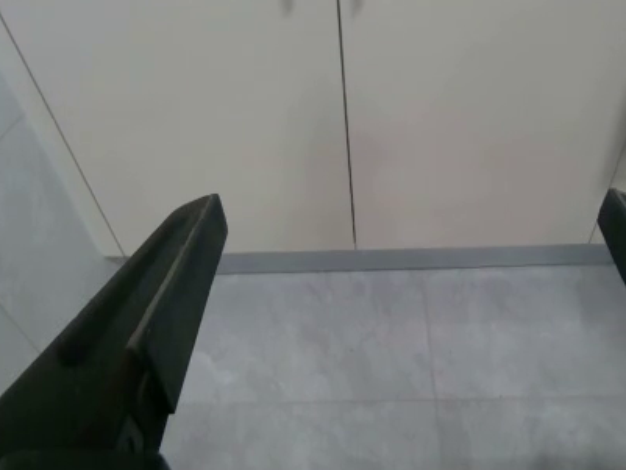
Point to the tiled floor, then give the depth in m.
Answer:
(411, 350), 0.918 m

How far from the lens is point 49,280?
2.786 feet

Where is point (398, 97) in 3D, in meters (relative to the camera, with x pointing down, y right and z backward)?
(-0.191, 0.119, -0.696)

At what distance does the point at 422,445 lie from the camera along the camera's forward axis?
0.783 metres

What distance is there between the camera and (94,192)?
0.893 metres

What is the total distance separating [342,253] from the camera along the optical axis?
1.057 meters

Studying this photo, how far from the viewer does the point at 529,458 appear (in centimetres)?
74.1

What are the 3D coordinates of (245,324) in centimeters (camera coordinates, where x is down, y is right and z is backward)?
(17.3, -12.9, -102.9)

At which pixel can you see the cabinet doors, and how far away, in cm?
[505, 85], 66.3 cm

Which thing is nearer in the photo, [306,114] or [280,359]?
[306,114]

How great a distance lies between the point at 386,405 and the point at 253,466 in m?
0.229

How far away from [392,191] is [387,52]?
246 mm

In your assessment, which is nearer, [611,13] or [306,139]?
[611,13]

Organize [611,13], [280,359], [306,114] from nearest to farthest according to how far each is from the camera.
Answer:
[611,13] < [306,114] < [280,359]

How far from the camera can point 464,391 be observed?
2.746 ft

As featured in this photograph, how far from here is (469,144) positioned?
2.435 ft

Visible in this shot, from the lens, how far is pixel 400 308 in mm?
997

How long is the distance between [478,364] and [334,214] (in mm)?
364

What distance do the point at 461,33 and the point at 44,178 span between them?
0.647 metres
